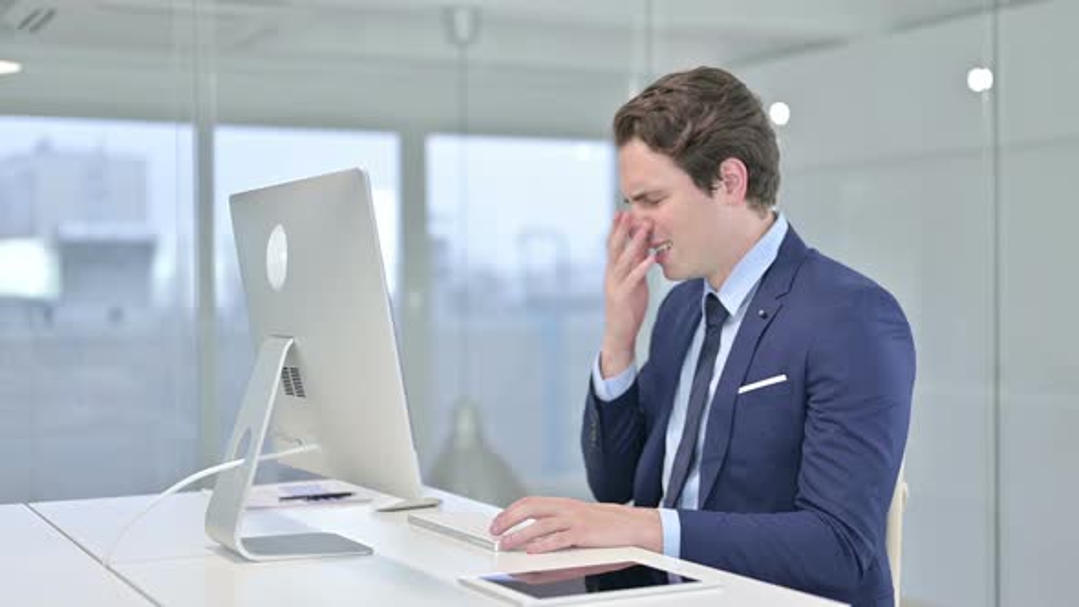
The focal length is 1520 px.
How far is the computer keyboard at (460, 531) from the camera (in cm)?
255.1
